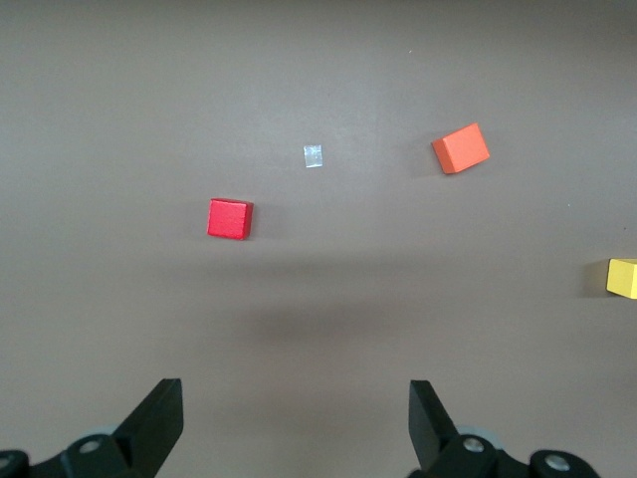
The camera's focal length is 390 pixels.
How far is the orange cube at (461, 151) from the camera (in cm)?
50.6
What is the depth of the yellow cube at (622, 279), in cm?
55.2
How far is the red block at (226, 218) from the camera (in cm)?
51.1
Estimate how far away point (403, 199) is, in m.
0.56
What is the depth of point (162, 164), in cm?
54.4
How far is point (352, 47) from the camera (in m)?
0.53
